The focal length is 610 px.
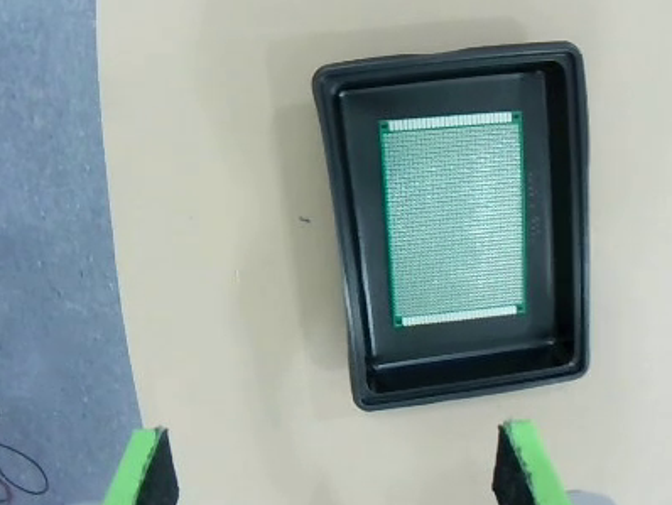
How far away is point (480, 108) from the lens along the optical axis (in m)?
0.316

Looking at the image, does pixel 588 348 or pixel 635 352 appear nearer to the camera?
pixel 588 348

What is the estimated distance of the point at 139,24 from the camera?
30.4 centimetres

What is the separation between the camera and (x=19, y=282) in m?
1.263

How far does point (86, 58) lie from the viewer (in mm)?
1124

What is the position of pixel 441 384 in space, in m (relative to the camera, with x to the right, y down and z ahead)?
(0.060, 0.075, 0.339)

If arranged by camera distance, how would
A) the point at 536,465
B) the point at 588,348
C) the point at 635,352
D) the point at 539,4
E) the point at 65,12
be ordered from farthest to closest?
the point at 65,12 → the point at 635,352 → the point at 588,348 → the point at 539,4 → the point at 536,465

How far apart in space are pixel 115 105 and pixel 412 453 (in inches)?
11.07

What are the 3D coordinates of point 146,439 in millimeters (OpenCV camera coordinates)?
(-43, 43, 130)

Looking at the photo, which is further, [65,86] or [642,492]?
[65,86]

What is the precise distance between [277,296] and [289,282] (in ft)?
0.035

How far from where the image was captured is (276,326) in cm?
35.4

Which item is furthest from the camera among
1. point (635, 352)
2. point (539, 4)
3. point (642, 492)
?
point (642, 492)

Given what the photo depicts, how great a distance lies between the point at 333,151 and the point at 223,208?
0.254 ft

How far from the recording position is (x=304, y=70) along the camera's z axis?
312 millimetres

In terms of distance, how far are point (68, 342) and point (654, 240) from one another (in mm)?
1279

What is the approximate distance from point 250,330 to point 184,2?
190 mm

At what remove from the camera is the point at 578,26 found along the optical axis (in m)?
0.304

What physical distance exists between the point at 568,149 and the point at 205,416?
0.269m

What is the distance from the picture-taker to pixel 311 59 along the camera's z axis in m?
0.310

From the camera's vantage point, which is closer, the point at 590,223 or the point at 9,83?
the point at 590,223

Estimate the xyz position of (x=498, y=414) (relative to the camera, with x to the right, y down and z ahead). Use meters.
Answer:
(0.105, 0.104, 0.372)

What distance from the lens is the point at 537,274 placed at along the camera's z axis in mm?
344
